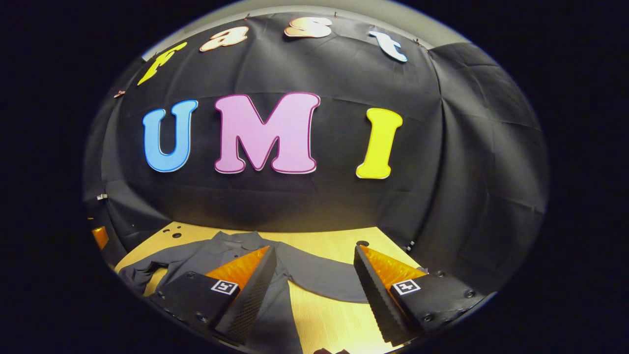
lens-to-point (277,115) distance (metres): 0.453
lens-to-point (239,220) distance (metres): 0.584
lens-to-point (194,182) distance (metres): 0.478
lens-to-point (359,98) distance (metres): 0.492
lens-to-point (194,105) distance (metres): 0.372
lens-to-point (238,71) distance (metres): 0.377
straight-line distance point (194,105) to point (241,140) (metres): 0.263
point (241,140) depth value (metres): 0.452
